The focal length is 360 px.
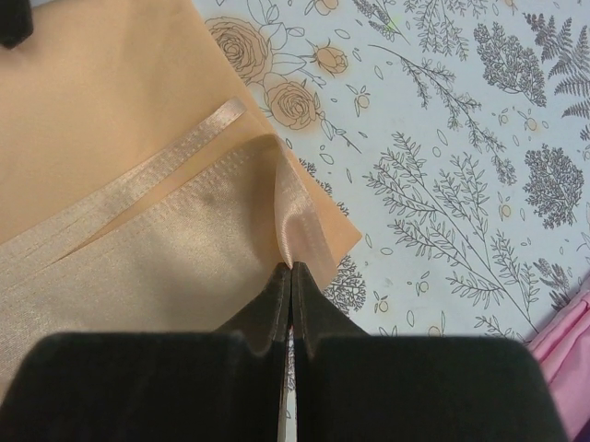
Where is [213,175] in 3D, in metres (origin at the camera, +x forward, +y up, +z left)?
(0.162, 0.022, 0.037)

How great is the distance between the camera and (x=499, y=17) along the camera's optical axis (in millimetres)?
259

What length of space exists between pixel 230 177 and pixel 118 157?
50mm

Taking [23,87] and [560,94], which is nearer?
[23,87]

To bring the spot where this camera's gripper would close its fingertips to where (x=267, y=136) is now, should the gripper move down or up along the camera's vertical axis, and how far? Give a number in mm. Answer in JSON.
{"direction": "up", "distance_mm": 59}

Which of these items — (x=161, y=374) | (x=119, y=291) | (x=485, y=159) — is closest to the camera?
(x=161, y=374)

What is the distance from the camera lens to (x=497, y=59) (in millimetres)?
252

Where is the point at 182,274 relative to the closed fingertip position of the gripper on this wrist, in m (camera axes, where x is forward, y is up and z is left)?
(0.005, -0.002, 0.047)

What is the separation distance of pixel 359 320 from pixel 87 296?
0.125 metres

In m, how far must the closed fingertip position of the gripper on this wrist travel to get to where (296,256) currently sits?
0.006

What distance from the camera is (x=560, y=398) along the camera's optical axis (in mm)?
193

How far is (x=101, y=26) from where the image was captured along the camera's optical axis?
164mm

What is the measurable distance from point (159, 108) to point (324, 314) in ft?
0.425

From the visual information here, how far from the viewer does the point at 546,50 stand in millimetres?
271

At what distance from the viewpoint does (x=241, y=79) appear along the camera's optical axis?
178 mm

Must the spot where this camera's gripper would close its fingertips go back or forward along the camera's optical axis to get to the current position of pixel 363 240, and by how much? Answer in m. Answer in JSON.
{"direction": "forward", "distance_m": 0.045}

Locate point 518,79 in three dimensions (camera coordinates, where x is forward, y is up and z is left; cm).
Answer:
(25.6, 10.4, -15.9)

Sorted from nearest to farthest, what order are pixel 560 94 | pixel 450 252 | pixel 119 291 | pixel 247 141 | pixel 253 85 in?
1. pixel 119 291
2. pixel 247 141
3. pixel 253 85
4. pixel 450 252
5. pixel 560 94

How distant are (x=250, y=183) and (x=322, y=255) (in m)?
0.046

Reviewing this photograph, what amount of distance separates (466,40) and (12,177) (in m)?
0.273

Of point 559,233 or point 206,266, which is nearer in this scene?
point 206,266

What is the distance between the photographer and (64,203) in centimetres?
15.0

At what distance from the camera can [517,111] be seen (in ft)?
0.820

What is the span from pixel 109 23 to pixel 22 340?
14.1 centimetres

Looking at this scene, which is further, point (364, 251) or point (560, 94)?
point (560, 94)

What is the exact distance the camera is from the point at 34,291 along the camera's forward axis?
0.137 metres

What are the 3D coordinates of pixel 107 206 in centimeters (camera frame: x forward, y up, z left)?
(15.0, 0.8, 7.8)
